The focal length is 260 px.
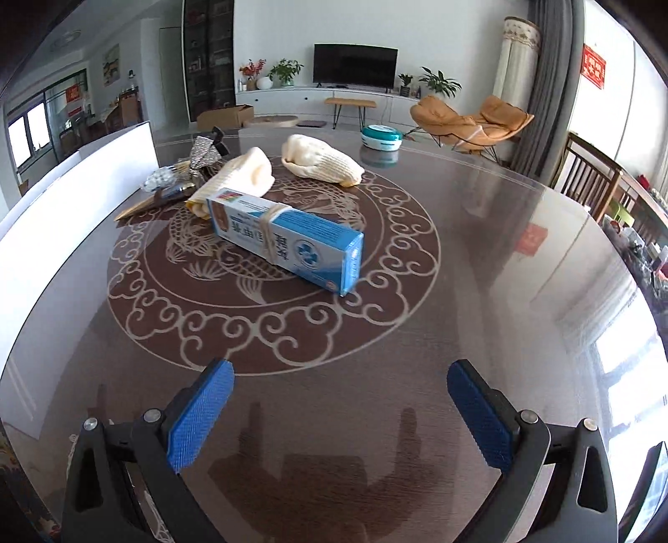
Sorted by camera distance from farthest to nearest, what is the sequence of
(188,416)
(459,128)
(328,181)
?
1. (459,128)
2. (328,181)
3. (188,416)

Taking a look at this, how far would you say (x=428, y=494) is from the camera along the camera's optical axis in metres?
0.096

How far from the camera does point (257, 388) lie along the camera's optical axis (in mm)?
134

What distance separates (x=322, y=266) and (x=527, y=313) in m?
0.179

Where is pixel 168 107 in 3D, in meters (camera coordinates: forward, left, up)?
(2.858, 2.895, 3.053)

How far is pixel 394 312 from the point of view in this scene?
175 mm

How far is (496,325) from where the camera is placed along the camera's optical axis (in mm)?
170

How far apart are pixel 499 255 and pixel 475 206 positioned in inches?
3.90

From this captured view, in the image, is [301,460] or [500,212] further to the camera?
[500,212]

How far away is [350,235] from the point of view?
0.509 feet

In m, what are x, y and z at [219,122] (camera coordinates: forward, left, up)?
(2.239, 1.343, 1.858)

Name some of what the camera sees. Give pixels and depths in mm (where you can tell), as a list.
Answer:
- blue box (288, 242): 169 mm
- teal round tin (381, 137): 377 mm
- brown glass-topped table (480, 251)
- gloves (246, 171): 236 mm

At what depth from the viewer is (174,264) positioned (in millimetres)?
195

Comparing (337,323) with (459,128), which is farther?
(459,128)

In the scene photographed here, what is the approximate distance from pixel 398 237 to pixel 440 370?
0.130 metres

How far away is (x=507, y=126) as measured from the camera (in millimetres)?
1333

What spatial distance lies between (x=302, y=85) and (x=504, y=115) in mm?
2153

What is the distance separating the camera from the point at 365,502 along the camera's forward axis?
95 mm
